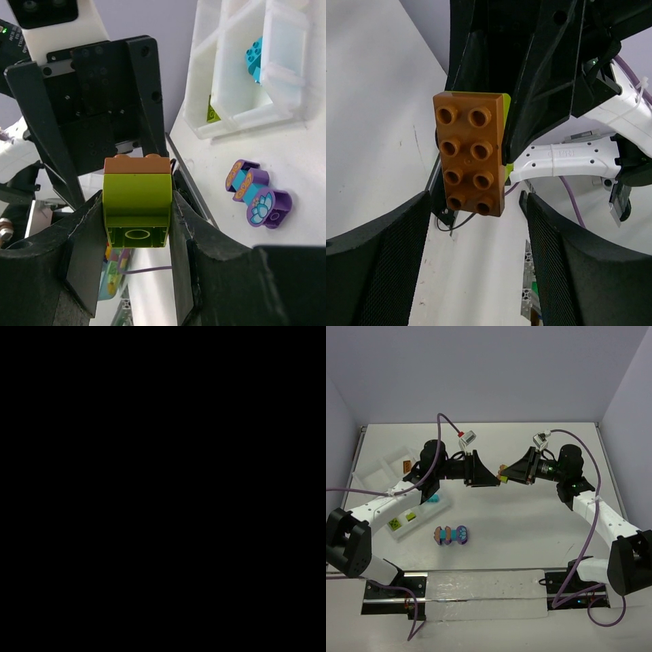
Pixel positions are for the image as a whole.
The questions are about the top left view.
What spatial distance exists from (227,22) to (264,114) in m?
0.190

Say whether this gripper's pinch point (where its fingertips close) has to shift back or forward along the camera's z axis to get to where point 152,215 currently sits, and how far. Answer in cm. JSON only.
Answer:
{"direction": "back", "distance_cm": 2.5}

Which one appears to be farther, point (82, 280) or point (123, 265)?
point (123, 265)

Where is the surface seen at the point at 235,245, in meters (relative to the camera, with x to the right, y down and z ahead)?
(0.020, 0.023, 0.075)

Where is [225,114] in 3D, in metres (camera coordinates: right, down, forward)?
(0.108, -0.083, 0.470)

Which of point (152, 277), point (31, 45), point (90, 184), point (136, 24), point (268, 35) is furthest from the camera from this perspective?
point (152, 277)

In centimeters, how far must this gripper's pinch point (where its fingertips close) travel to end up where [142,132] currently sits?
7.3

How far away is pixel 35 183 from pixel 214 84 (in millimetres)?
382

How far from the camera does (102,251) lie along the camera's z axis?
0.396 ft

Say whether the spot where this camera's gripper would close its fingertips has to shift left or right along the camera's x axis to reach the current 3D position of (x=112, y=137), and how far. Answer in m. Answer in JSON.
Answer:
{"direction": "left", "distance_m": 0.028}

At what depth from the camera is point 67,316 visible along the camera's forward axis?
7.6 cm

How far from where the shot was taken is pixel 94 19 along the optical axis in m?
0.183

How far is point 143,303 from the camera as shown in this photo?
0.795 metres

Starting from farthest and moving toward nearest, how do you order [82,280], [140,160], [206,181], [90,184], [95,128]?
[206,181] → [90,184] → [95,128] → [140,160] → [82,280]

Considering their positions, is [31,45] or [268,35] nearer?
[31,45]

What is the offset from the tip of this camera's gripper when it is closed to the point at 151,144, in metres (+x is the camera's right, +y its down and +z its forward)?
(0.005, -0.031, 0.045)

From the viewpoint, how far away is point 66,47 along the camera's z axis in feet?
0.606

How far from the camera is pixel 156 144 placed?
18.7cm

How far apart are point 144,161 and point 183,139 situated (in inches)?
24.15

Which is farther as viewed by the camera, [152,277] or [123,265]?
[123,265]

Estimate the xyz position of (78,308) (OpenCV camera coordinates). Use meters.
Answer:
(-0.027, 0.046, 0.083)

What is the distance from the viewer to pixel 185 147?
71.7cm

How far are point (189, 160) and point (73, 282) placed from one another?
0.616 meters

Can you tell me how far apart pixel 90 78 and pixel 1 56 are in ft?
0.329

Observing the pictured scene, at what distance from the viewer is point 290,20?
38.6 cm

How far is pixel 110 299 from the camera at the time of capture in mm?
1031
